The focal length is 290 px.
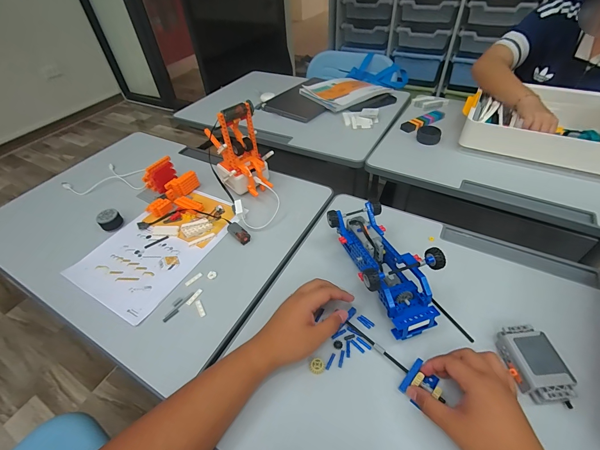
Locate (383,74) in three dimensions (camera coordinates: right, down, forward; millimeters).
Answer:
(347, -624, 1211)

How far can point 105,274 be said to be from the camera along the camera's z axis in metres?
0.543

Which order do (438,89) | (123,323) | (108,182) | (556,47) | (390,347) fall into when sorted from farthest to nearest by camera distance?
(438,89)
(556,47)
(108,182)
(123,323)
(390,347)

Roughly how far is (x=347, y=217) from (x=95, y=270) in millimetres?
479

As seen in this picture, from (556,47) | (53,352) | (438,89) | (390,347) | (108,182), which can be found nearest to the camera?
(390,347)

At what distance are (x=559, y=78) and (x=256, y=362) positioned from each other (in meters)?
1.109

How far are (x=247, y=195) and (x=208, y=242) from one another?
14.4 cm

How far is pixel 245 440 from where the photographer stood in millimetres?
352

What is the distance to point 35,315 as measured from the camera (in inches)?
48.47

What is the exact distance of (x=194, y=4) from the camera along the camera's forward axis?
1700mm

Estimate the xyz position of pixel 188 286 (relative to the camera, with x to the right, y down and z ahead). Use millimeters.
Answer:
(-192, 107, 506)

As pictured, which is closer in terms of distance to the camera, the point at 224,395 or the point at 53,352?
the point at 224,395

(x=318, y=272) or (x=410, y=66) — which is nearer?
(x=318, y=272)

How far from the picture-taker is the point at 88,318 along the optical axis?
1.588 ft

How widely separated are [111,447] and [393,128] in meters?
0.884

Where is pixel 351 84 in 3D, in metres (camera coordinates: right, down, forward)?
(0.182, -0.497, 1.038)

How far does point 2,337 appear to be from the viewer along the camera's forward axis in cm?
120.5

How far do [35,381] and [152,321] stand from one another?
1010mm

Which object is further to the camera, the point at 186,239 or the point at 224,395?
the point at 186,239

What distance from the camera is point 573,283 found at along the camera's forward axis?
472 millimetres

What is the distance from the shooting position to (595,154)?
2.094 ft

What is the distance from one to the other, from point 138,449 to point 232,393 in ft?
0.333

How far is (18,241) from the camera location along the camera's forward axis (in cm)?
74.5
